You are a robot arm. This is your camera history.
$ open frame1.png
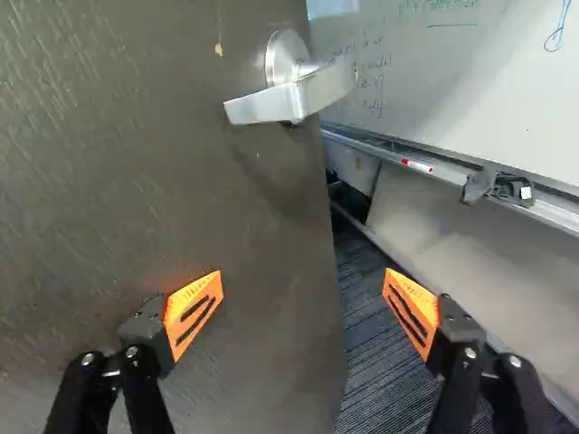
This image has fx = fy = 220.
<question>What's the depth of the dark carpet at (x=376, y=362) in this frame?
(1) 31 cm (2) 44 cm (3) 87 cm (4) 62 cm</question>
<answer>3</answer>
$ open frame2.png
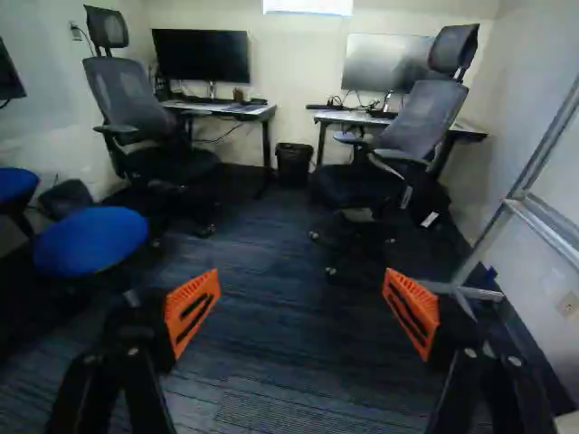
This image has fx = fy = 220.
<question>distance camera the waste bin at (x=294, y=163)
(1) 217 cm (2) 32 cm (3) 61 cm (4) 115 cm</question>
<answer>1</answer>
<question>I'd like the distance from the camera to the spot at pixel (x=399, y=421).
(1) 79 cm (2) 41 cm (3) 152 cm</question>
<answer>1</answer>
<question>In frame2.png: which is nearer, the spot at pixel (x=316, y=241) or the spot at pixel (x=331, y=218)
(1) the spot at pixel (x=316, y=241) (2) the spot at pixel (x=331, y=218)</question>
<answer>1</answer>
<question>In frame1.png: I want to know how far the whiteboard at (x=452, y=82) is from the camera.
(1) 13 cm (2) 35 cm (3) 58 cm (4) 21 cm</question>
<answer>3</answer>
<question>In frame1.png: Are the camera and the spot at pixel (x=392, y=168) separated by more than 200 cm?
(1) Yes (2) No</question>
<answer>2</answer>
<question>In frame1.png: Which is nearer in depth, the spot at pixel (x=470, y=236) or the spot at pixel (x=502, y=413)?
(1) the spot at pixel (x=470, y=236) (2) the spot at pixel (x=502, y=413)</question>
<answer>2</answer>
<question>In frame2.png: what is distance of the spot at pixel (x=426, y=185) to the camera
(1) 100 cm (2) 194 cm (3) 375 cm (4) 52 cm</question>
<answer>2</answer>
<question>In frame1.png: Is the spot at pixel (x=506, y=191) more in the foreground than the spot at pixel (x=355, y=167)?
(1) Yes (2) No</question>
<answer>1</answer>
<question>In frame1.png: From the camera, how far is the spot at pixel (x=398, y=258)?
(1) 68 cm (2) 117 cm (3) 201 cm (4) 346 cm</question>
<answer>2</answer>
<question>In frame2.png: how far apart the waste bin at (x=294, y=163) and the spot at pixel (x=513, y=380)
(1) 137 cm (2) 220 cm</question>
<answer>2</answer>
